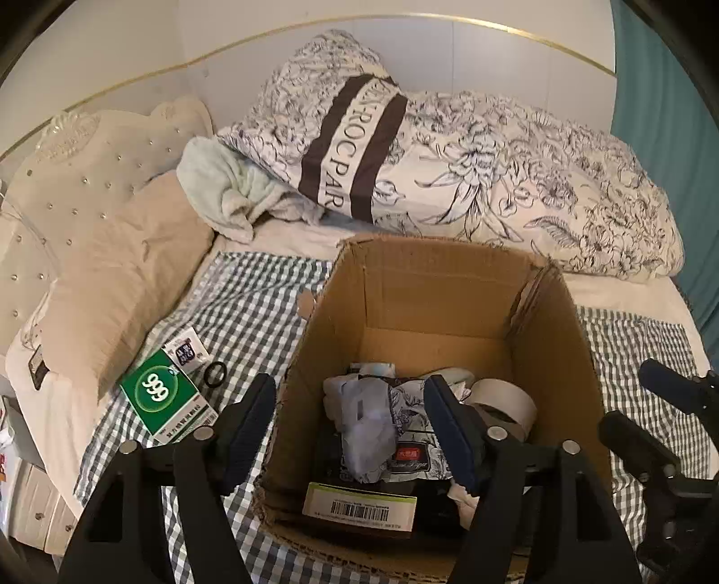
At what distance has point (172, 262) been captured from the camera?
17.05 inches

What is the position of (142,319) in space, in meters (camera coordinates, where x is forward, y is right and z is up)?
(0.342, -0.318, -0.017)

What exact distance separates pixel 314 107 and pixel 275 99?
0.261 meters

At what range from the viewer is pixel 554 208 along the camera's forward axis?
0.367m

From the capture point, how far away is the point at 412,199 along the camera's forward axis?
0.404 metres

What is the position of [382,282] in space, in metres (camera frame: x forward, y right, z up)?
(0.310, 0.039, 0.029)

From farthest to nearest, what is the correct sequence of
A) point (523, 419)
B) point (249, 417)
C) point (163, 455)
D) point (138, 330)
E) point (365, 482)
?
1. point (138, 330)
2. point (523, 419)
3. point (365, 482)
4. point (249, 417)
5. point (163, 455)

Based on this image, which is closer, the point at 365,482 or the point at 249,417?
the point at 249,417

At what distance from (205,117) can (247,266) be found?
4.234 ft

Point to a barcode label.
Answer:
(359, 505)

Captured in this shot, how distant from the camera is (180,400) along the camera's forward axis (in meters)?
0.241

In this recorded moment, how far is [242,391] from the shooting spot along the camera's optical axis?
0.326 meters

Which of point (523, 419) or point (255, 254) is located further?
point (255, 254)

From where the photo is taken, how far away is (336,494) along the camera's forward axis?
15.2 centimetres

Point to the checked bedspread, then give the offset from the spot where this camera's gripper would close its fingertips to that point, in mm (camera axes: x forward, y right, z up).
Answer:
(252, 306), offset (287, -150, 38)

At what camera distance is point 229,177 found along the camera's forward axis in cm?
51.8

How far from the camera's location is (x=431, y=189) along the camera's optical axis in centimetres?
39.3

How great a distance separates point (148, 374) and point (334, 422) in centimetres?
22.3

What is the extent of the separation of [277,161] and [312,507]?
1.665 feet
